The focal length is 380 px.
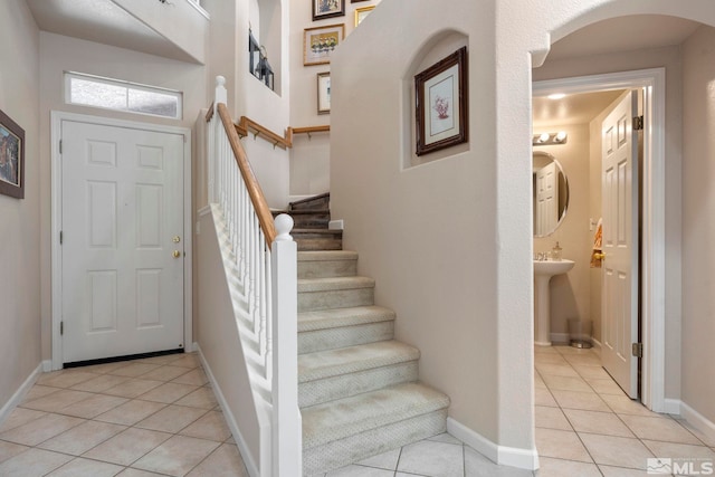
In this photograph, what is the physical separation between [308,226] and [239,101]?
1.53m

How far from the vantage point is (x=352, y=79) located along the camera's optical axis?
322cm

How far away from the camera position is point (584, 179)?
4.00 metres

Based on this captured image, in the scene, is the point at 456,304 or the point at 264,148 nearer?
the point at 456,304

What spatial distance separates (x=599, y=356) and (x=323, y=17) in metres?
4.99

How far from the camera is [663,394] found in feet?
7.73

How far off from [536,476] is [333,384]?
1041 mm

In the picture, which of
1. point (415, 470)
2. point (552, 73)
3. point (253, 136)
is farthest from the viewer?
point (253, 136)

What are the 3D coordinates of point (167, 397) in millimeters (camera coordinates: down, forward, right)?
(1096, 2650, -1316)

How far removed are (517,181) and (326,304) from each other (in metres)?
1.48

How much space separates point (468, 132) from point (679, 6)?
1.01m

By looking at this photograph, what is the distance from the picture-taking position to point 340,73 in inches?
135

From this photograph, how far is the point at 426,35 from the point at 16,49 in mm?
2729

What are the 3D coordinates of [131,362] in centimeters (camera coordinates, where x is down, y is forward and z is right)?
(110, 341, -201)

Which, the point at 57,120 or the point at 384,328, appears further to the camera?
the point at 57,120

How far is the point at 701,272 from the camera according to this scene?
2.16 m

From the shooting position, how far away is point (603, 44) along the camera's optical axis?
2336 millimetres

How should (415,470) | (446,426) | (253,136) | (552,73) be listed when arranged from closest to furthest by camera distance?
(415,470)
(446,426)
(552,73)
(253,136)

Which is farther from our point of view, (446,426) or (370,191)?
(370,191)

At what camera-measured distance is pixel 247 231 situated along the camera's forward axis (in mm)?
2057

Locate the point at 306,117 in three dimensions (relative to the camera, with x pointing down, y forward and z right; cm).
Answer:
(-162, 515, -68)

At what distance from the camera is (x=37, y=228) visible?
3045 mm

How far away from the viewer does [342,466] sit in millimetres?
1818
